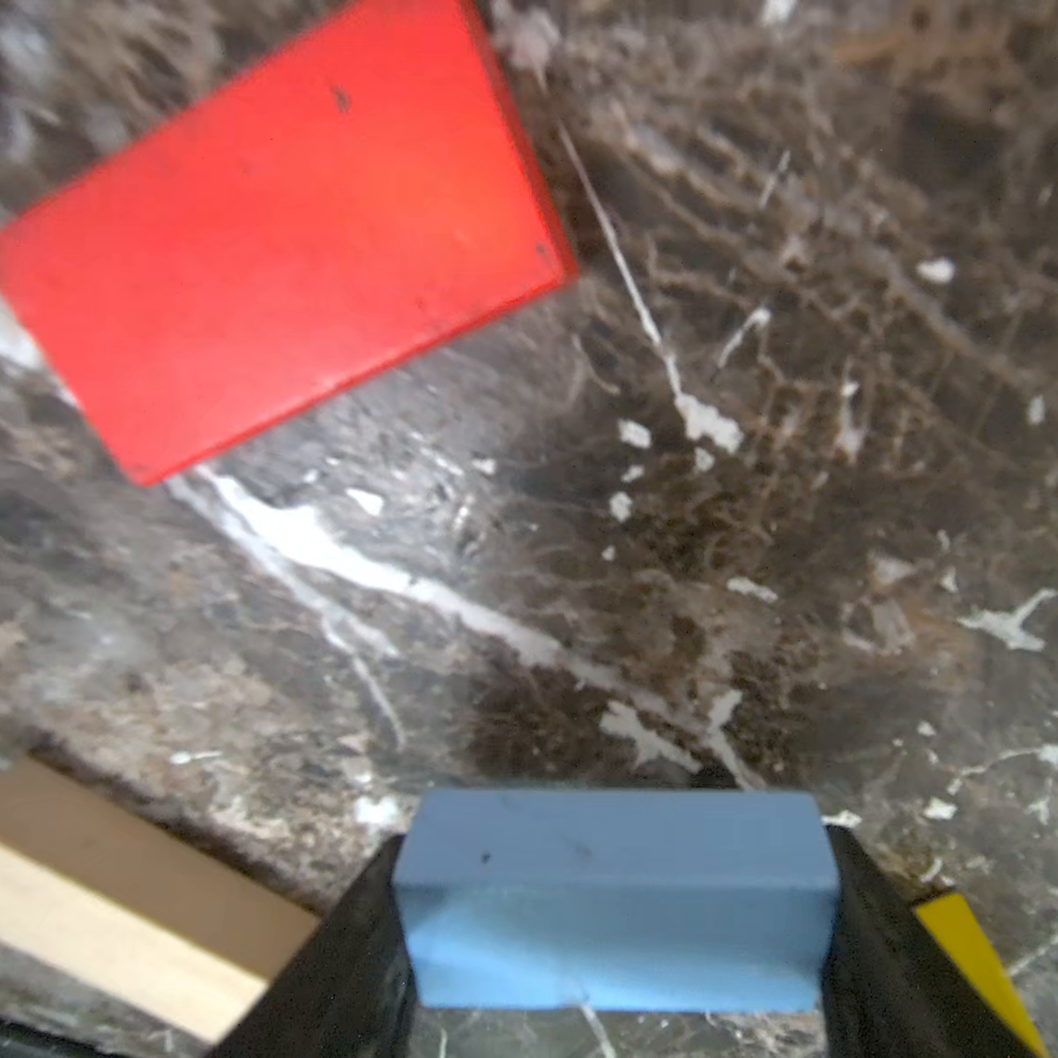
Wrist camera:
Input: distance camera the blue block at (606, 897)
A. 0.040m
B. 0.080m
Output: B
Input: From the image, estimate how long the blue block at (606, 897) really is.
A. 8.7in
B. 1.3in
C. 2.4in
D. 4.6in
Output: C
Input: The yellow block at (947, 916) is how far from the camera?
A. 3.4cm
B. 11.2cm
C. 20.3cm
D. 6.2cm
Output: B
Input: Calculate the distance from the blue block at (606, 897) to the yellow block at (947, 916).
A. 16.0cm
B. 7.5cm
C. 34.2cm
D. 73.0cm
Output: B
